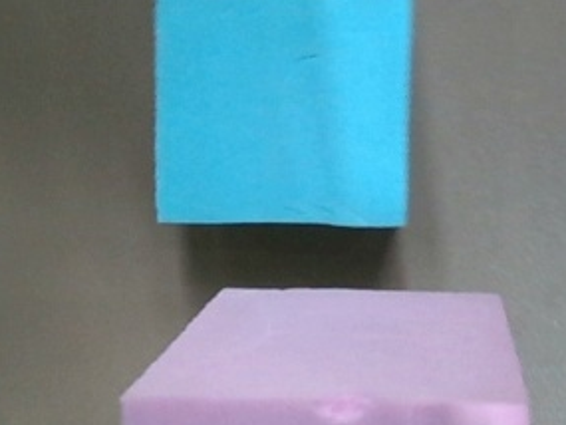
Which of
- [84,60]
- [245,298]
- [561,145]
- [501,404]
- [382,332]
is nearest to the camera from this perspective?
[501,404]

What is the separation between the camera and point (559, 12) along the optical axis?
22.5cm

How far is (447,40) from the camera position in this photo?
23.1 centimetres

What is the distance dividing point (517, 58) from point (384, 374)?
138 millimetres

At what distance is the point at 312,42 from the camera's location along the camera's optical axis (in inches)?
6.88

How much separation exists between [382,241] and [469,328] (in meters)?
0.091

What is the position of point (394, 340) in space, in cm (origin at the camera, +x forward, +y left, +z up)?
(14.4, -2.1, -2.4)

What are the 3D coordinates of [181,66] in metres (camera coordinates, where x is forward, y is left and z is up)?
(0.180, 0.022, 0.033)

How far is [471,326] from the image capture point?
152 mm

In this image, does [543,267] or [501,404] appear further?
[543,267]

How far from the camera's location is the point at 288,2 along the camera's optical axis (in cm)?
17.4

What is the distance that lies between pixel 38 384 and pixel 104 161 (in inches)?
3.00

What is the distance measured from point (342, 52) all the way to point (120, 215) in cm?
10.8

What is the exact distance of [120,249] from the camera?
0.834ft

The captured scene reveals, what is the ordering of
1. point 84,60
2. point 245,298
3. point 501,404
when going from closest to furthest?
point 501,404 < point 245,298 < point 84,60

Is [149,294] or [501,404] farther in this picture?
[149,294]

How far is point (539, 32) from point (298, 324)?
129mm

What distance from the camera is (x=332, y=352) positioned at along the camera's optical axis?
13.9 cm

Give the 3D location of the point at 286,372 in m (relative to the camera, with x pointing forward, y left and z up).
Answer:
(0.129, -0.001, -0.026)

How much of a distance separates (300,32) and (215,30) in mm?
19

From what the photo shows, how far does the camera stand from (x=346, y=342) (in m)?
0.144

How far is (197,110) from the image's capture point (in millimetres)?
181

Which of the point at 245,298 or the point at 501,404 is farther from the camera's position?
the point at 245,298
